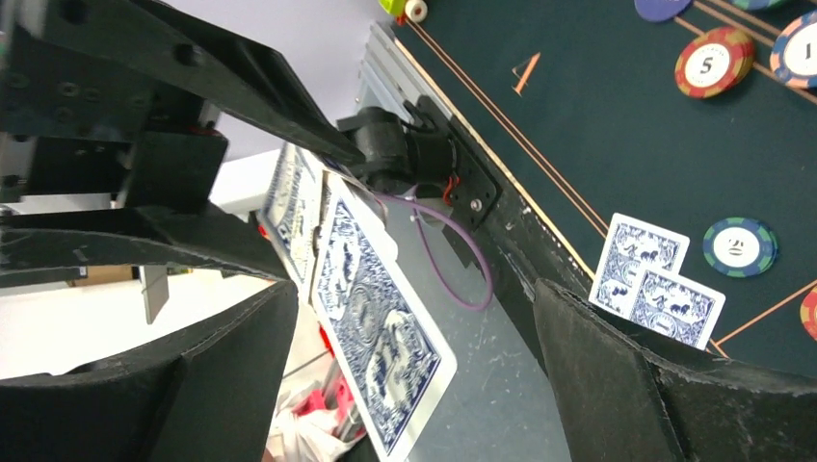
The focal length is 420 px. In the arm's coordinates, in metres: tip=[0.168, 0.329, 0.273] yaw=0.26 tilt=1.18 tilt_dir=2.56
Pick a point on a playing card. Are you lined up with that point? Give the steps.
Playing card: pixel (676, 305)
Going straight down, the gripper lands at: (410, 310)
Offset right in the picture ≈ -0.037 m, ignoring height (the point only appears right of the landing spot because of the viewpoint)
Offset up in the picture ≈ -0.036 m
Picture right, in the arm's axes = (cos(yaw), sin(yaw)) = (cos(0.26), sin(0.26)) = (0.966, 0.257)
Picture up, in the arm's axes = (-sin(yaw), cos(yaw)) = (-0.257, 0.966)
Move = offset right × picture right + offset up × picture up = -0.037 × (0.966, 0.257) + (-0.036) × (-0.257, 0.966) = (-0.026, -0.044) m
Goal = tip + move = (0.168, 0.329) + (-0.026, -0.044) = (0.142, 0.285) m
Length of the move = √((-0.026)² + (-0.044)²) = 0.051 m
Lined up (within 0.02 m)? 0.051 ≥ 0.02, so no
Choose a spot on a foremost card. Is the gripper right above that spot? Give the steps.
Foremost card: pixel (395, 355)
Going straight down, the gripper lands at: (410, 310)
Offset right in the picture ≈ 0.016 m, ignoring height (the point only appears left of the landing spot because of the viewpoint)
Offset up in the picture ≈ -0.009 m
Picture right, in the arm's axes = (cos(yaw), sin(yaw)) = (cos(0.26), sin(0.26)) = (0.966, 0.257)
Picture up, in the arm's axes = (-sin(yaw), cos(yaw)) = (-0.257, 0.966)
Move = offset right × picture right + offset up × picture up = 0.016 × (0.966, 0.257) + (-0.009) × (-0.257, 0.966) = (0.018, -0.005) m
Goal = tip + move = (0.168, 0.329) + (0.018, -0.005) = (0.186, 0.324) m
Length of the move = √(0.018² + (-0.005)²) = 0.019 m
Lined up (within 0.02 m)? 0.019 < 0.02, so yes
